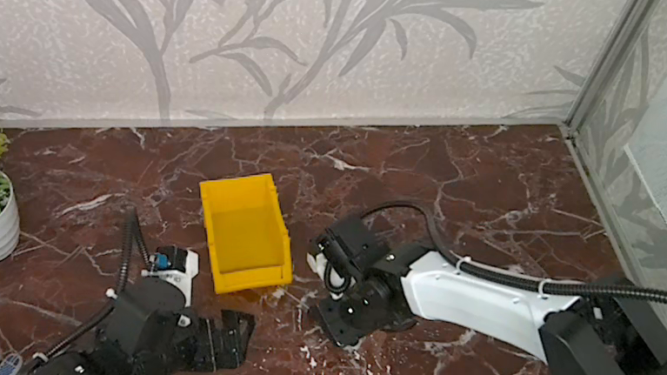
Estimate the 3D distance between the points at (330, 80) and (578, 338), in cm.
79.0
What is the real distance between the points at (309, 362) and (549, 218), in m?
0.506
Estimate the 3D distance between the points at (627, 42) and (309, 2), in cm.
54.9
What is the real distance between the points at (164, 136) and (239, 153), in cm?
15.0
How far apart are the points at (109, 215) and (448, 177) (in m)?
0.609
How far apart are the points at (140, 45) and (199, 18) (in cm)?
12.3
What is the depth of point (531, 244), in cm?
106.8
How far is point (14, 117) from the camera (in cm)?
127.1
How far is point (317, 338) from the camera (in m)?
0.958
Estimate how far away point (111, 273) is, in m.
1.029
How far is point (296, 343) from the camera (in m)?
0.955
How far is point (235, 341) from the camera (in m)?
0.731
